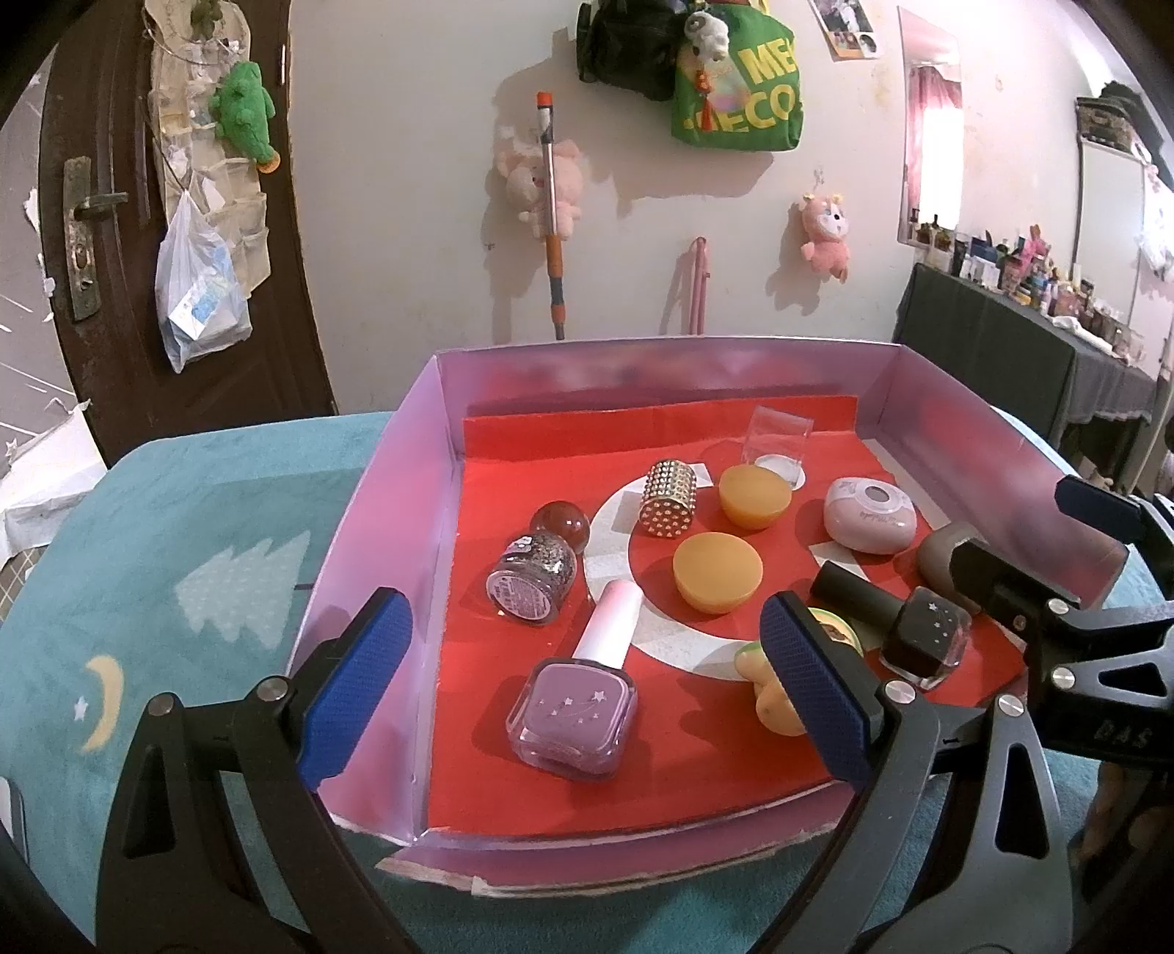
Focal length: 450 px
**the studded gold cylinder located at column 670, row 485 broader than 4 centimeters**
no

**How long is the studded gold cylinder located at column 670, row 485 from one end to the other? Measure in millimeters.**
37 millimeters

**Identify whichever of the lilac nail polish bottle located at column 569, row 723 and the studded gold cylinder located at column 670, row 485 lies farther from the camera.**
the studded gold cylinder

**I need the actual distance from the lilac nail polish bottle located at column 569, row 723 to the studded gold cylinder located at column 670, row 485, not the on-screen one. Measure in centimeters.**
11.9 centimeters

